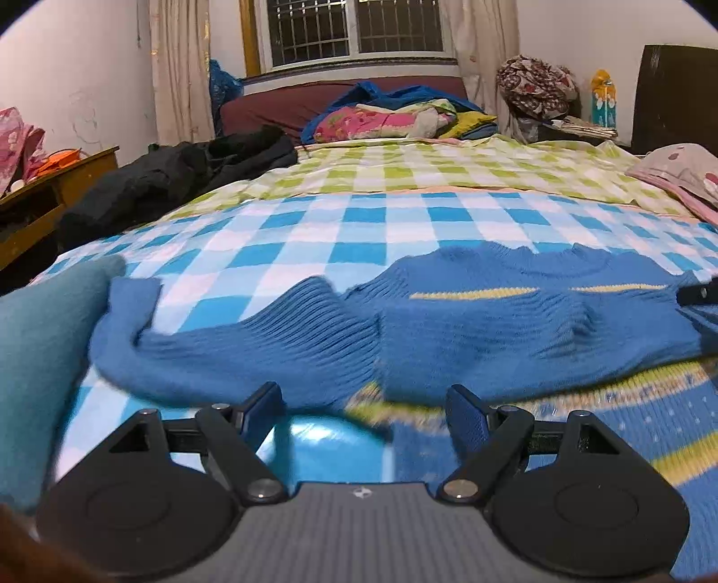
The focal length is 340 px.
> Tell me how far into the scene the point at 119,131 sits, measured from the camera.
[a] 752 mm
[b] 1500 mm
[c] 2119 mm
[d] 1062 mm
b
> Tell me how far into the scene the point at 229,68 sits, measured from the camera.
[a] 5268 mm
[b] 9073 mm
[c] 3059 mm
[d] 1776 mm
d
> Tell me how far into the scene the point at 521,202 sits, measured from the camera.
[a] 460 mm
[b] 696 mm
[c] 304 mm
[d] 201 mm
a
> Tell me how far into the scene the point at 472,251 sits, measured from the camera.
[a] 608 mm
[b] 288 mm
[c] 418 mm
b
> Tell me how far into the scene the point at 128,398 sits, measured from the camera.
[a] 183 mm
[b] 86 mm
a
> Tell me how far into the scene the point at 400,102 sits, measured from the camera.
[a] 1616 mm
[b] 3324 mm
a
